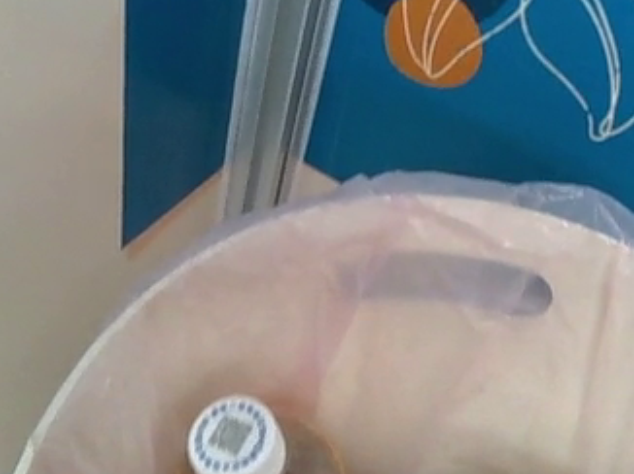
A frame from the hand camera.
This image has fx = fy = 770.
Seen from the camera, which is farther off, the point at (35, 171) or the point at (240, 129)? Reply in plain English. Comparing the point at (35, 171) with the point at (240, 129), the object at greater depth is the point at (240, 129).
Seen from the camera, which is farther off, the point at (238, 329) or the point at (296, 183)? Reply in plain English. Comparing the point at (238, 329) with the point at (296, 183), the object at greater depth is the point at (296, 183).
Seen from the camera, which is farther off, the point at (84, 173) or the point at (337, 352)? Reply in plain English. Comparing the point at (84, 173) with the point at (337, 352), the object at greater depth is the point at (84, 173).
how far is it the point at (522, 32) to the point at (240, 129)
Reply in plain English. In the real scene, the point at (522, 32) and the point at (240, 129) are separated by 19.1cm, point to point.
